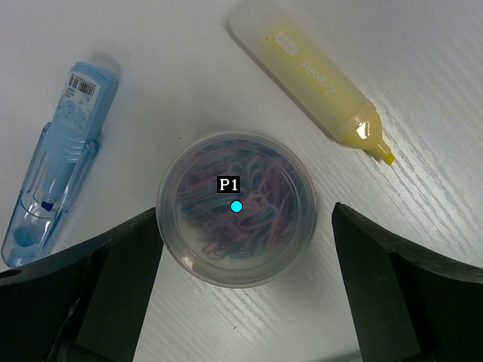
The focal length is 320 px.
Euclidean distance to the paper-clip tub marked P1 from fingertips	2 cm
